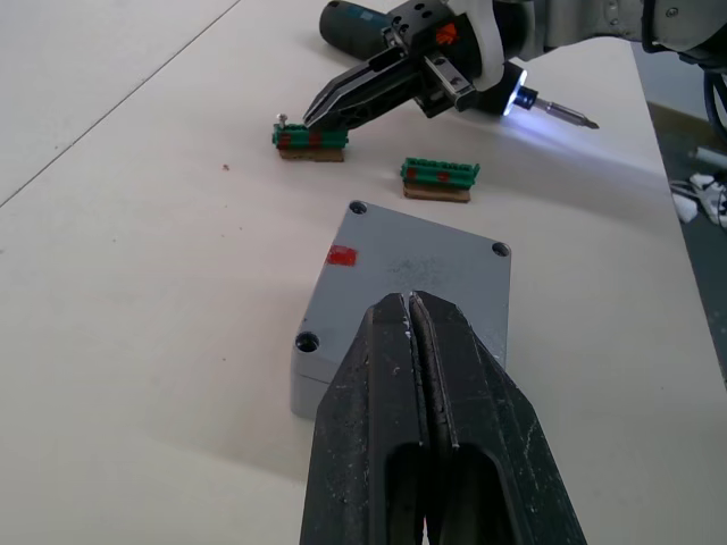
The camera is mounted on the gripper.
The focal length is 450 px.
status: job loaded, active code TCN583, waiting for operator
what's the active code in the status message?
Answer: TCN583
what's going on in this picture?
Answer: a wrist camera view shows a dark gripper over a gray box on a pale table, with another robot gripper reaching toward a small green piece near an electric screwdriver.
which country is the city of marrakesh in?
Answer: morocco
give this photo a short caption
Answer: two robot grippers at a worktable
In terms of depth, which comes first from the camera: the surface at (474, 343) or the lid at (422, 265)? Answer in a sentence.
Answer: Comparing the surface at (474, 343) with the lid at (422, 265), the nearer to the camera is the surface at (474, 343).
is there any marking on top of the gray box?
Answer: yes, there's a small red rectangular patch near one edge.
